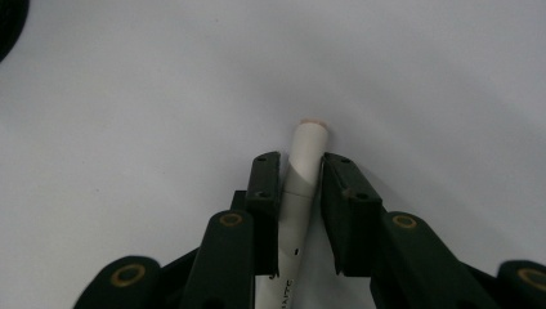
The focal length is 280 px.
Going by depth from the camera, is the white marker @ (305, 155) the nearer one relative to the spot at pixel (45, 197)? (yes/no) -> yes
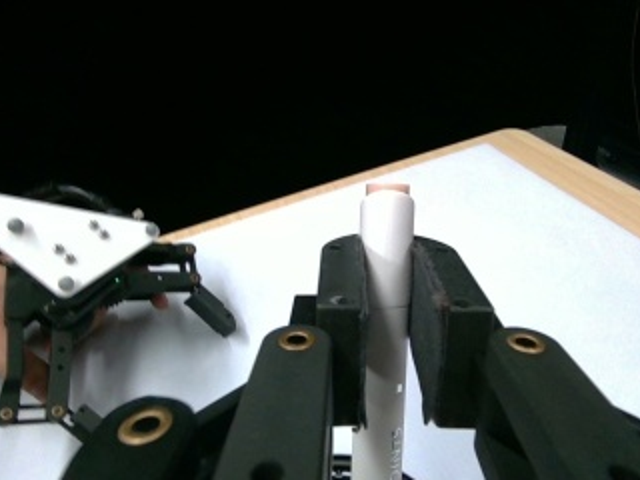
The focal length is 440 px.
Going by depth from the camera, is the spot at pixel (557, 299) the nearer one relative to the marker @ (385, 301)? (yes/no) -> no
